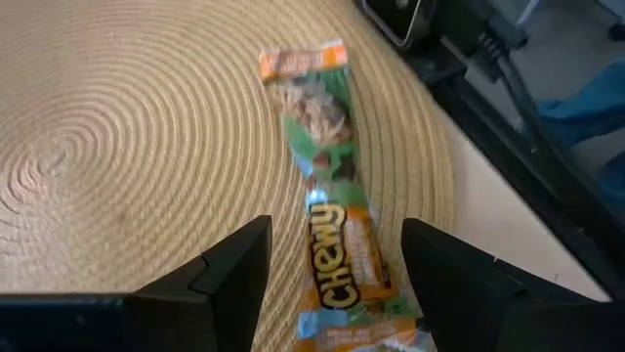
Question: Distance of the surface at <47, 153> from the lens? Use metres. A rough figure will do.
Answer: 0.17 metres.

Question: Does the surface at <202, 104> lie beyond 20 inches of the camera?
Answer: No.

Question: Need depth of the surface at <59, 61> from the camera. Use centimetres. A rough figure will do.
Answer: 20 centimetres.

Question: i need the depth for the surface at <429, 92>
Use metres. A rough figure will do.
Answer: 0.16 metres.

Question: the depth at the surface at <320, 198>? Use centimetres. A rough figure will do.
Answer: 12 centimetres.

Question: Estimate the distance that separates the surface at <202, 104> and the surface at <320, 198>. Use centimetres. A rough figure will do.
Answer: 10 centimetres.

